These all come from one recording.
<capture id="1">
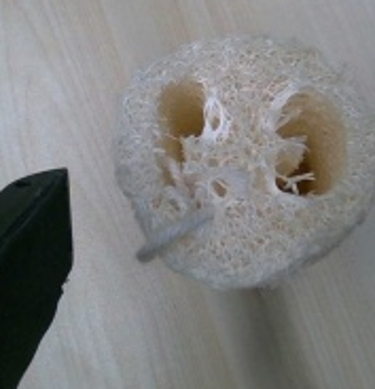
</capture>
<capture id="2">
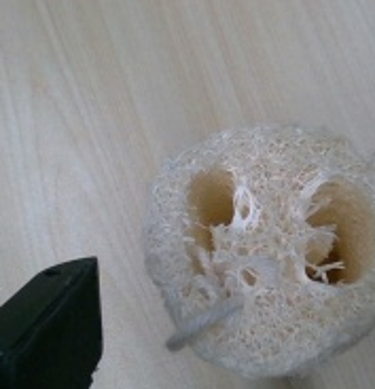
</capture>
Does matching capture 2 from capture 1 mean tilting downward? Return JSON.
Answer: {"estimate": "no"}
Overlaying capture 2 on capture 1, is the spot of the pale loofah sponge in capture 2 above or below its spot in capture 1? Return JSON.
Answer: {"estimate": "below"}
